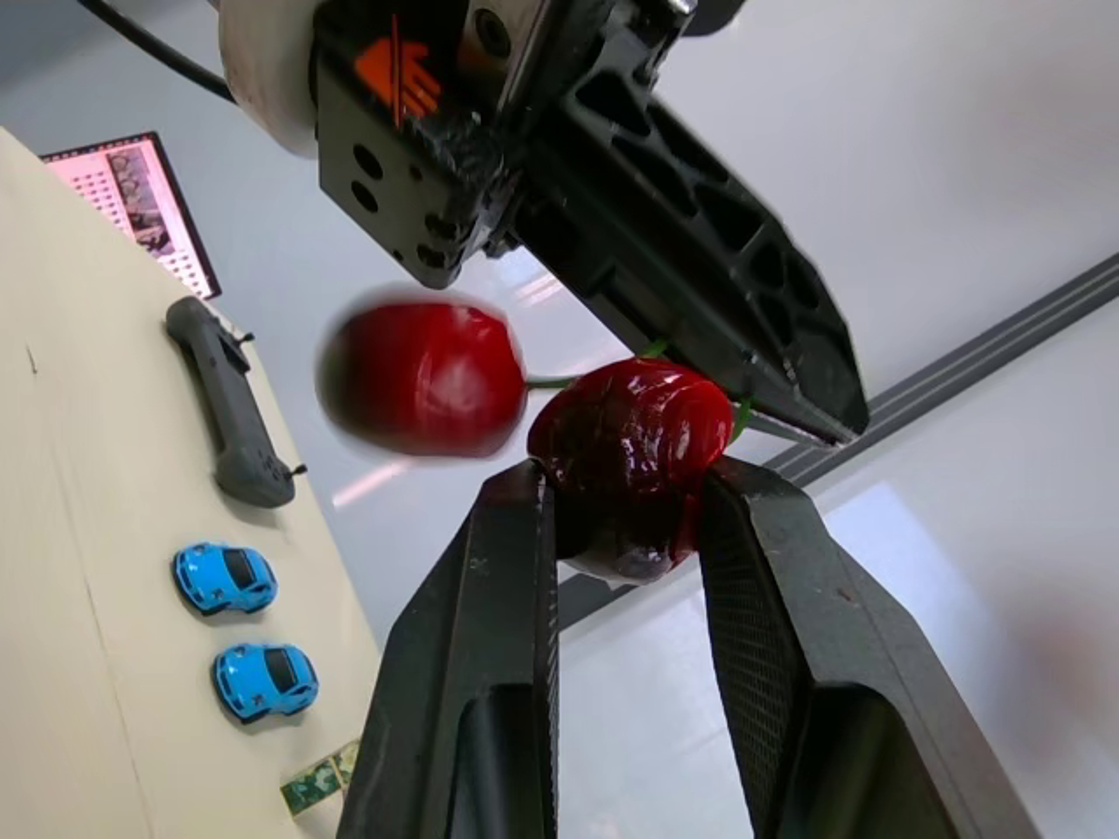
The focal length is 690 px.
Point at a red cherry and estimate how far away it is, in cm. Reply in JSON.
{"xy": [422, 376], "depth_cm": 11.2}
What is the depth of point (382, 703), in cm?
6.1
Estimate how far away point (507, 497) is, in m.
0.083
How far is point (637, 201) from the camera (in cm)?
10.6
